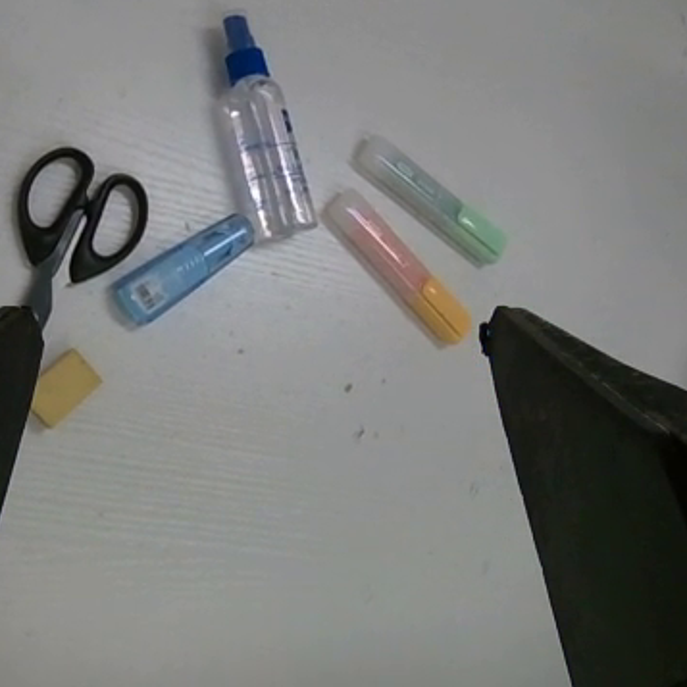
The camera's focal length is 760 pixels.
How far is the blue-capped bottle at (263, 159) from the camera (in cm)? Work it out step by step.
Real size: about 12.7 cm
Edges: (226, 18), (284, 237)
Size in the image = sqrt((284 - 226)^2 + (237 - 18)^2) = 227 px
Depth = focal length * real size / size in the image = 760 * 12.7 / 227 = 42.5 cm
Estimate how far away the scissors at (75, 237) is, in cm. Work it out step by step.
Real size: about 6.1 cm
Edges: (24, 177), (105, 272)
Size in the image = sqrt((105 - 24)^2 + (272 - 177)^2) = 125 px
Depth = focal length * real size / size in the image = 760 * 6.1 / 125 = 37.1 cm
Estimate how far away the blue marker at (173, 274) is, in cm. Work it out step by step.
Real size: about 8.5 cm
Edges: (121, 310), (251, 223)
Size in the image = sqrt((251 - 121)^2 + (310 - 223)^2) = 156 px
Depth = focal length * real size / size in the image = 760 * 8.5 / 156 = 41.4 cm
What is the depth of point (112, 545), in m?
0.358
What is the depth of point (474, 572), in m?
0.451
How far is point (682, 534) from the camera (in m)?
0.077
